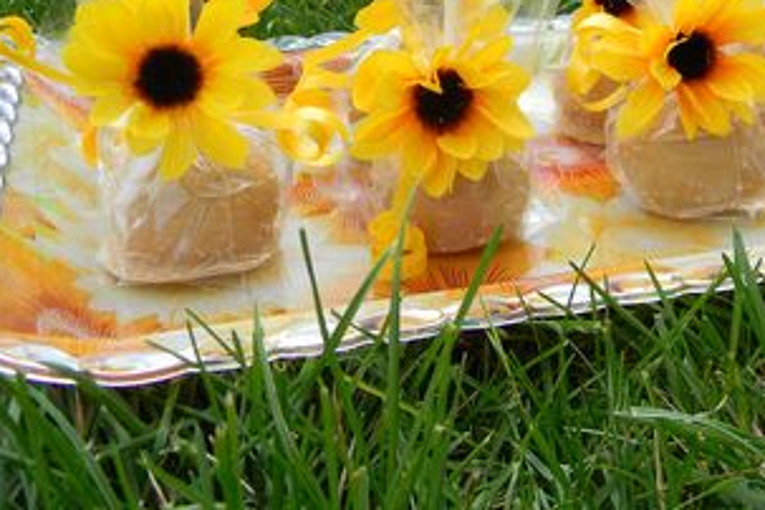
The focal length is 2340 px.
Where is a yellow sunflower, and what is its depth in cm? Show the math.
Pixel: (170, 71)
Opposite edges: (77, 16), (256, 112)
Size in pixels = sqrt((256 - 77)^2 + (112 - 16)^2) = 203 px
Actual size ≈ 5.2 cm
Distance = focal length * actual size / size in pixels = 2340 * 5.2 / 203 = 59.9 cm
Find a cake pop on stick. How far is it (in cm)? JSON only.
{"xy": [177, 71], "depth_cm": 60.5}
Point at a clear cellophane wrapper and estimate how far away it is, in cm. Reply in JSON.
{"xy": [420, 26], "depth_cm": 63.4}
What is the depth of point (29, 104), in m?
0.700
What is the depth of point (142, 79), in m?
0.602
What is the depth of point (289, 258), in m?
0.641
